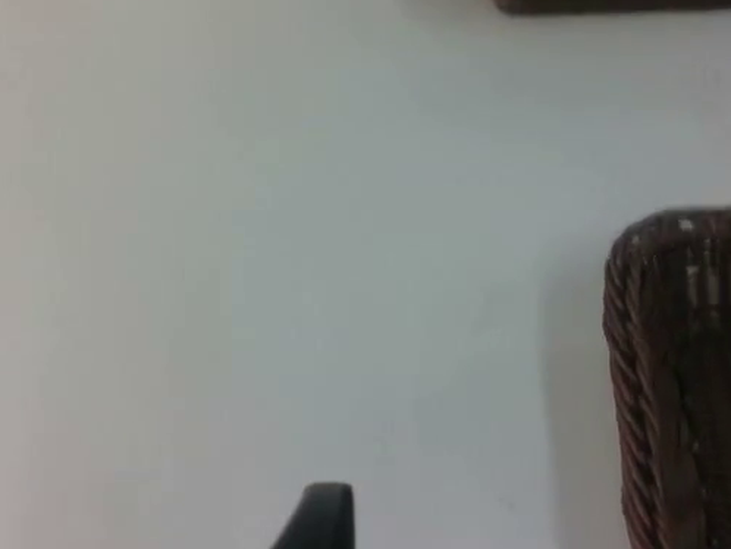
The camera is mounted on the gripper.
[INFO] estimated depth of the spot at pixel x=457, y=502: 41cm
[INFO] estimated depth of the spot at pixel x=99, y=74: 55cm
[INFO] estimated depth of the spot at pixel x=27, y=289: 48cm
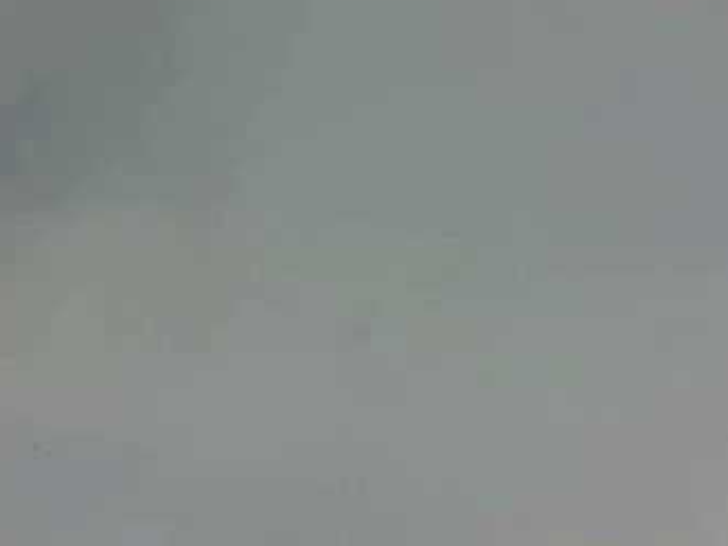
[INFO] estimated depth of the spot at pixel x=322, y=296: 50cm
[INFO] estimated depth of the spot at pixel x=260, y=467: 45cm
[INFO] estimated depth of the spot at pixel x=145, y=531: 43cm
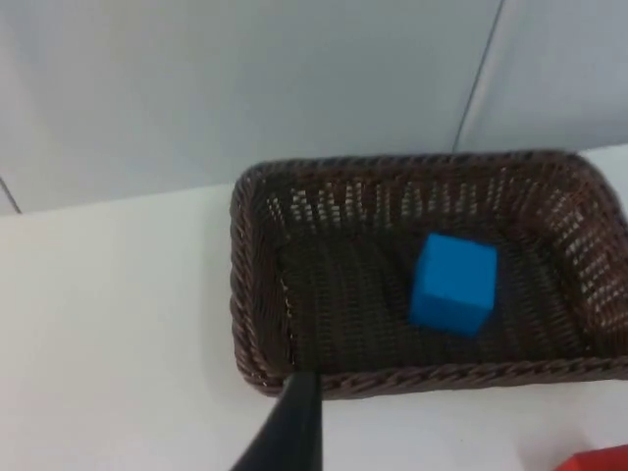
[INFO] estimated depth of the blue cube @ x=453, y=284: 41cm
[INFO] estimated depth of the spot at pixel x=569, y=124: 60cm
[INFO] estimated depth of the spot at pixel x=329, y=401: 43cm
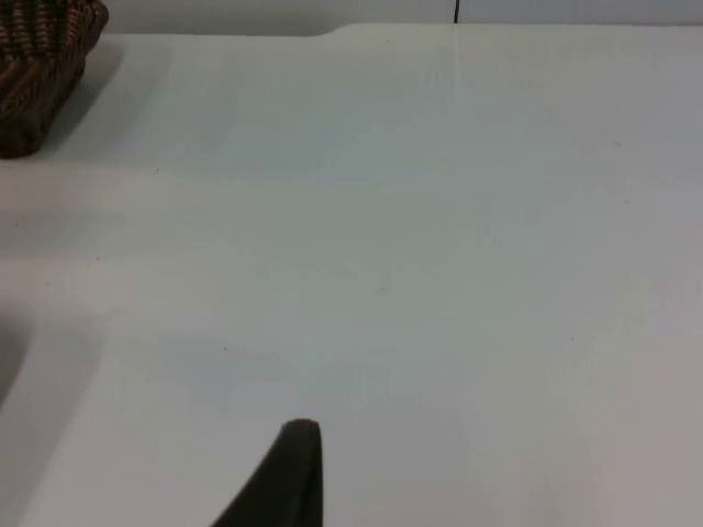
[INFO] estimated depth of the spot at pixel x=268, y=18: 74cm
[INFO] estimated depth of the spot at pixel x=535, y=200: 55cm
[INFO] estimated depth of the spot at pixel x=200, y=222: 54cm
